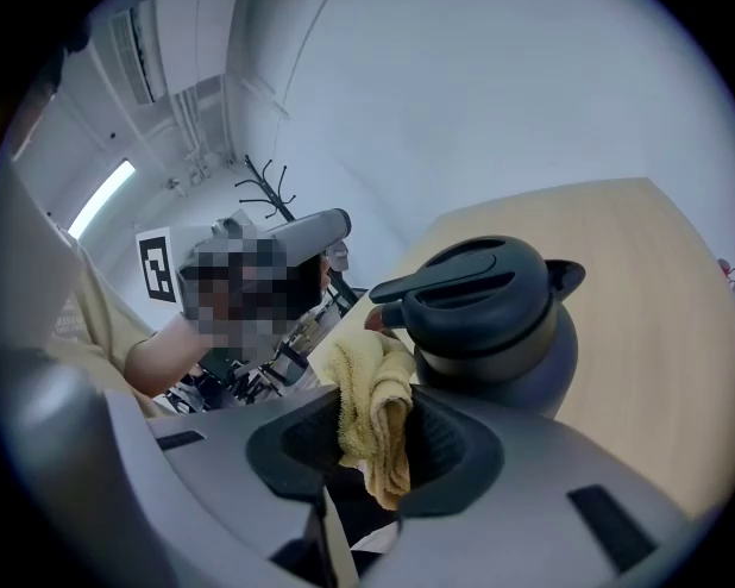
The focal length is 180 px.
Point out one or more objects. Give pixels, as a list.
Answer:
- yellow cloth (362, 376)

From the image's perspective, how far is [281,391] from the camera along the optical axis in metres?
2.240

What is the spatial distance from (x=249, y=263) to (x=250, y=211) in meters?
3.923

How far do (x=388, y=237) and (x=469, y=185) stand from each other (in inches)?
36.21

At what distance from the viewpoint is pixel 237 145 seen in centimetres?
230.4

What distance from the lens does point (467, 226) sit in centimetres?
66.0

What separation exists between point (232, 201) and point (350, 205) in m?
2.777

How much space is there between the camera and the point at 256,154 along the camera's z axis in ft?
7.103

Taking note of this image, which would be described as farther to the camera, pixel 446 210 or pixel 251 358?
pixel 446 210

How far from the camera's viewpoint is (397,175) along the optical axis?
3.543 feet

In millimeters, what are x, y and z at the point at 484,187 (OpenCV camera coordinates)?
(601, -551, 747)

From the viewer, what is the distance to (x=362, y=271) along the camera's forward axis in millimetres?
2629

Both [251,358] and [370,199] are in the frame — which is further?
[370,199]

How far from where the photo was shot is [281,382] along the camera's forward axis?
7.948 ft

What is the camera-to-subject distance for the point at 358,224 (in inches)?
71.58

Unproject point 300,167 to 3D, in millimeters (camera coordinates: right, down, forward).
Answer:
(-777, -1444, 1751)

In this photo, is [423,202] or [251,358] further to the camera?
[423,202]

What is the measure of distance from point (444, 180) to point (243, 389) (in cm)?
343.1
